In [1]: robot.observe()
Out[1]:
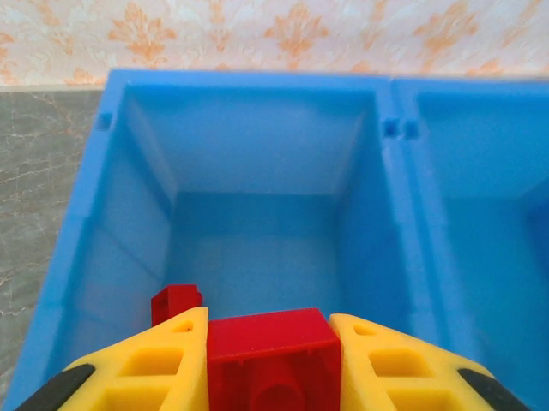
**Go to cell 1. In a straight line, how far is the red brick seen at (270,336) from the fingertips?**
about 0.8 inches

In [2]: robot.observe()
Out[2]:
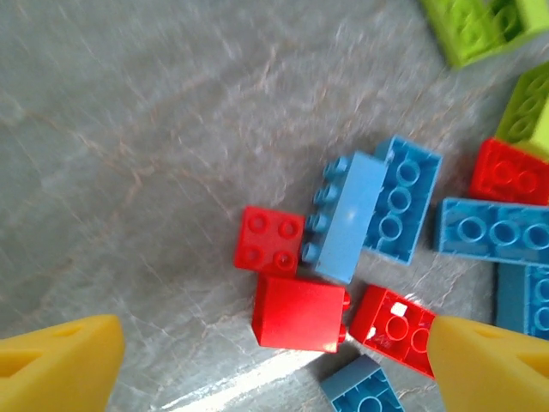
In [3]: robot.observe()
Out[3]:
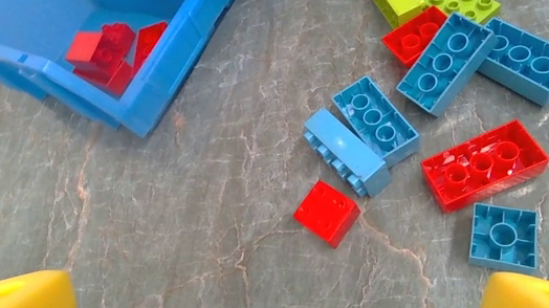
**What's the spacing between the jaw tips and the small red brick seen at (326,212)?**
about 7.1 inches

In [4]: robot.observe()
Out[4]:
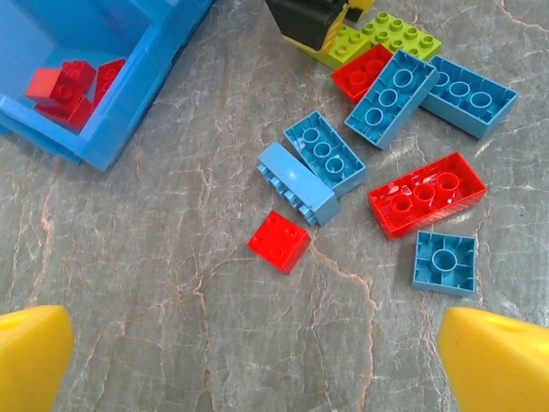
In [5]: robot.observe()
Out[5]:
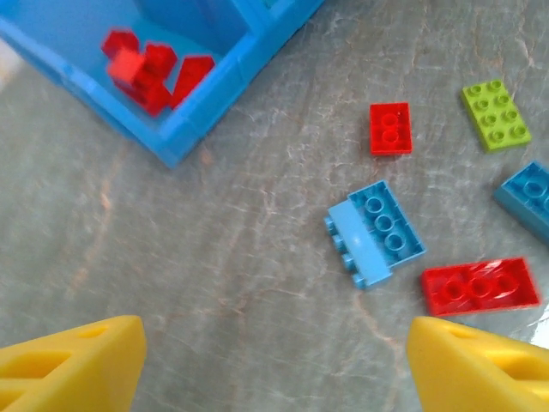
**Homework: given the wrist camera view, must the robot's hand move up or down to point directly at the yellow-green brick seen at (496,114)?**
up

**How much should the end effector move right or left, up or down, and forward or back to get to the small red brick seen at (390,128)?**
right by 3.8 inches, then up by 0.3 inches, then forward by 8.4 inches

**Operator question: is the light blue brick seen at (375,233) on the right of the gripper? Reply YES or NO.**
YES

